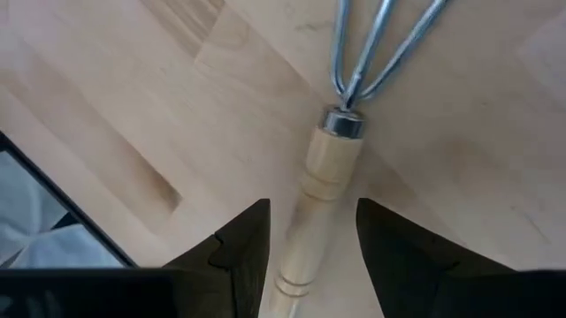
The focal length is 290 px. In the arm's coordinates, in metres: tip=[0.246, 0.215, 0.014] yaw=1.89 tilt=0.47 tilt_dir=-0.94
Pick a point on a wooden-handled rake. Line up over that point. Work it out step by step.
Wooden-handled rake: pixel (324, 168)
Spot straight below the gripper: (311, 210)
Offset right in the picture ~ 0.003 m
Offset up in the picture ~ 0.019 m
Picture right, in the arm's axes = (cos(yaw), sin(yaw)) = (cos(1.89), sin(1.89)) = (-0.314, 0.949)
Picture up, in the arm's axes = (-sin(yaw), cos(yaw)) = (-0.949, -0.314)
Move = offset right * picture right + offset up * picture up = 0.003 * (-0.314, 0.949) + 0.019 * (-0.949, -0.314) = (-0.019, -0.003) m
Goal = tip + move = (0.246, 0.215) + (-0.019, -0.003) = (0.227, 0.212) m
Distance to move = sqrt((-0.019)**2 + (-0.003)**2) = 0.019 m
Already lined up (within 0.02 m)? 0.019 < 0.02, so yes
